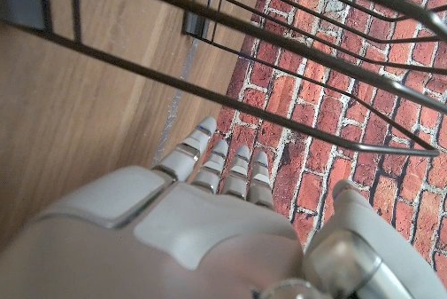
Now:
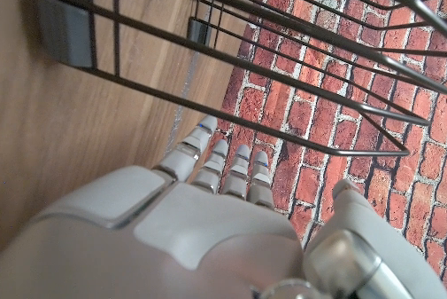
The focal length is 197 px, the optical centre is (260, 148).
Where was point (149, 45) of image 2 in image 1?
[136, 27]
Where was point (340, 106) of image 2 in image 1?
[344, 110]
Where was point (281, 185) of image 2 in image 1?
[282, 191]
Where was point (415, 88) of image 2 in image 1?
[423, 93]
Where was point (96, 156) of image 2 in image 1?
[67, 150]
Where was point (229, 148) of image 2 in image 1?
[229, 150]
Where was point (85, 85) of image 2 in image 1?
[50, 61]
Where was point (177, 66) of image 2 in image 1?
[171, 57]
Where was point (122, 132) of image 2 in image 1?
[102, 124]
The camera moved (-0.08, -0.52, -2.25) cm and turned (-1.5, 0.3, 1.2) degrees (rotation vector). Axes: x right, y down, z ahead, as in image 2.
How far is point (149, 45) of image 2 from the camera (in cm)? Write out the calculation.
In image 1: (136, 27)
Lens distortion: small, but non-square pixels can throw off triangulation
Depth ≈ 17.0 cm
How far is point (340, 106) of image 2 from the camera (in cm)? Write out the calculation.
In image 1: (344, 110)
Lens distortion: small
Without the rotation = (344, 110) rotated by (1.5, -0.3, -1.2) degrees = (342, 103)
Disparity in y = 103 - 106 = -3 px, too small to triangulate
Depth ≈ 55.6 cm
